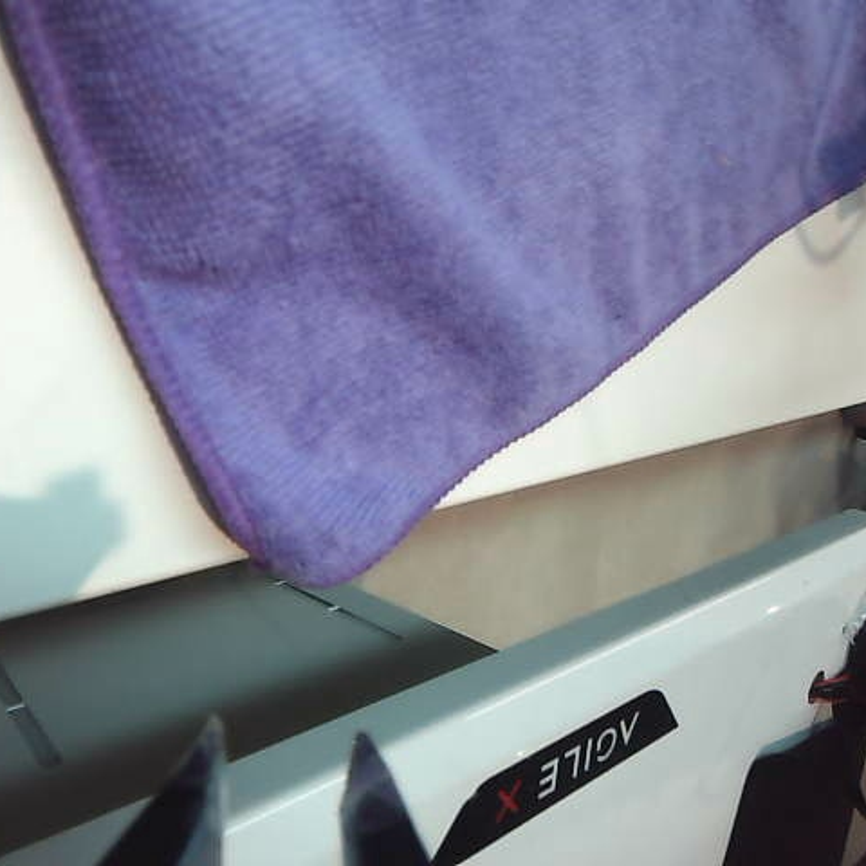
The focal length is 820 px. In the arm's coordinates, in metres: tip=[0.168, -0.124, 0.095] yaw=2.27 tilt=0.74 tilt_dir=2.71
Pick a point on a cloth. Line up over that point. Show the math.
Cloth: at (385, 226)
Spot straight below the gripper: (55, 565)
Offset right in the image ≈ 0.065 m
Offset up in the image ≈ 0.064 m
Image right, in the arm's axes = (cos(yaw), sin(yaw)) = (cos(2.27), sin(2.27)) = (-0.644, 0.765)
Image up, in the arm's axes = (-sin(yaw), cos(yaw)) = (-0.765, -0.644)
Move = offset right · image right + offset up · image up = 0.065 · (-0.644, 0.765) + 0.064 · (-0.765, -0.644) = (-0.091, 0.009) m
New position = tip + move = (0.168, -0.124) + (-0.091, 0.009) = (0.077, -0.115) m
Length of the move = √((-0.091)² + 0.009²) = 0.091 m
Lined up before the move (within 0.02 m)? 0.091 ≥ 0.02, so no
